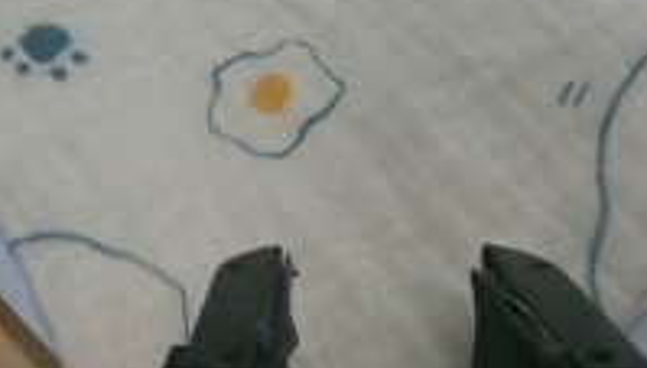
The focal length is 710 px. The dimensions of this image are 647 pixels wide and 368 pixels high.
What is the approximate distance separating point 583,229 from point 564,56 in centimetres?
5.0

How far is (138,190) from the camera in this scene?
0.148 m

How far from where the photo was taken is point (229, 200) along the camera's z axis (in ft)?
0.449

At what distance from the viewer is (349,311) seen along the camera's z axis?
0.332 ft

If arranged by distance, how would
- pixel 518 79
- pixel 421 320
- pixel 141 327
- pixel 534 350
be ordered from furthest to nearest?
pixel 518 79 > pixel 141 327 > pixel 421 320 > pixel 534 350

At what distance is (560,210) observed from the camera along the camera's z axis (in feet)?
0.391

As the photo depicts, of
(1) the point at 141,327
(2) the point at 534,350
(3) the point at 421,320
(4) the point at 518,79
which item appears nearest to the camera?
(2) the point at 534,350

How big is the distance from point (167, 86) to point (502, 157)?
7.6 cm

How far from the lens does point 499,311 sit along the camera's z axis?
3.31 inches

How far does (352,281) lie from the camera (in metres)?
0.104

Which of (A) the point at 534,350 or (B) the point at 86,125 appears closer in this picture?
(A) the point at 534,350

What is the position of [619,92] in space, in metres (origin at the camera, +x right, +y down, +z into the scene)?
(0.060, -0.018, 0.147)

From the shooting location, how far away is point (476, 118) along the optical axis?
147 millimetres

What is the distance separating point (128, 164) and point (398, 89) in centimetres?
5.9

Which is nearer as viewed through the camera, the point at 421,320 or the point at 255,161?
the point at 421,320

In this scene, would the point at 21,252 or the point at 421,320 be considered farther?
the point at 21,252

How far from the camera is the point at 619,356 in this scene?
0.224 feet

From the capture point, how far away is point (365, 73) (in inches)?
5.99

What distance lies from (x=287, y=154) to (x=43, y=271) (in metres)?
0.056

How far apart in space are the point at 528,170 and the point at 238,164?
5.5 centimetres

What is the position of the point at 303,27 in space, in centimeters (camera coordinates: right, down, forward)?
(-0.4, -3.5, 16.5)

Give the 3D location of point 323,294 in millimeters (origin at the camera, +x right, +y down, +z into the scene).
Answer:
(0, 17, 105)

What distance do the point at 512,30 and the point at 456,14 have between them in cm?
1.3
